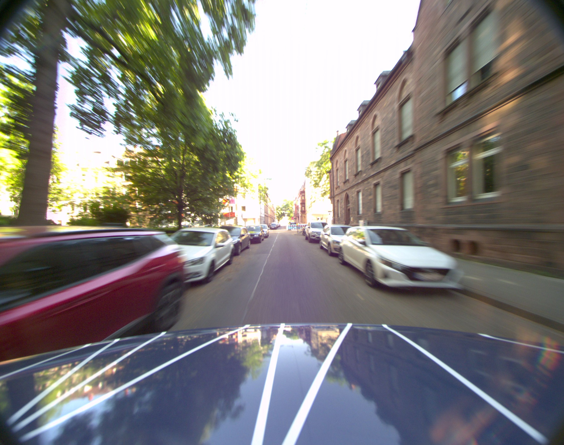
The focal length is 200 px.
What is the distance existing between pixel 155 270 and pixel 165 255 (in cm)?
50

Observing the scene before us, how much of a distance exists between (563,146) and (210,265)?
28.3 ft

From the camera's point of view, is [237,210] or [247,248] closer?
[247,248]

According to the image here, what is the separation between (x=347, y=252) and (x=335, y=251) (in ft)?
7.37

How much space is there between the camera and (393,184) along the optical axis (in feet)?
37.4

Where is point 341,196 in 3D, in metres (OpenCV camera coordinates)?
(6.42, -3.10, 21.85)

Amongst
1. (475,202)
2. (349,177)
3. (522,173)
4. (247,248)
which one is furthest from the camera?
(349,177)

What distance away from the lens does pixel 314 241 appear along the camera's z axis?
14581mm

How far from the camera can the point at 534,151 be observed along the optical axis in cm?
480

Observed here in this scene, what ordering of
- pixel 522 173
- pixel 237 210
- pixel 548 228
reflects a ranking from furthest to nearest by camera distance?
pixel 237 210, pixel 522 173, pixel 548 228

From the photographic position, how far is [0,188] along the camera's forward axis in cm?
2701

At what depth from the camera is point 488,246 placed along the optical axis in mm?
5829

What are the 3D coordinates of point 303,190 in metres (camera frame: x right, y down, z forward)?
(6.12, -10.21, 58.57)

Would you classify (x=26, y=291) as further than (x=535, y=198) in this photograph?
No

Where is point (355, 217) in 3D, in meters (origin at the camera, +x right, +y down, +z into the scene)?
(6.46, -0.62, 17.57)

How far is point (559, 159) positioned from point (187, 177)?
18.6 meters

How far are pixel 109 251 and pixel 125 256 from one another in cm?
21

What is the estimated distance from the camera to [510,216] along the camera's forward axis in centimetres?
533

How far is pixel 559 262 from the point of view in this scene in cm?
434

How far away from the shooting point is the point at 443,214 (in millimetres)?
7577

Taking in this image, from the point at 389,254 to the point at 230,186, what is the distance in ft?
45.2

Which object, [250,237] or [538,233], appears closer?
[538,233]

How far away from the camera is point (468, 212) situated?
6.56m
